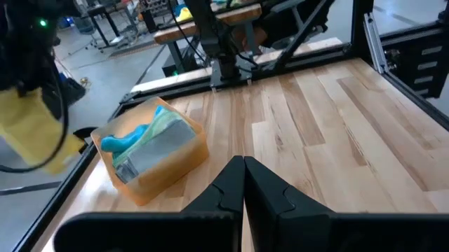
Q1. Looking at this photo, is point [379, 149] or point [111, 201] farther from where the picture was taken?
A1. Point [111, 201]

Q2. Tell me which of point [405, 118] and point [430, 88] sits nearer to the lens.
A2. Point [405, 118]

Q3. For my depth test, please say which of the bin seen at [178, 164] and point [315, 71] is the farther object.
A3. Point [315, 71]

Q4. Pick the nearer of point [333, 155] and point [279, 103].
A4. Point [333, 155]

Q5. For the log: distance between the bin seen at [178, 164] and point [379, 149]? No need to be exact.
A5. 348 mm

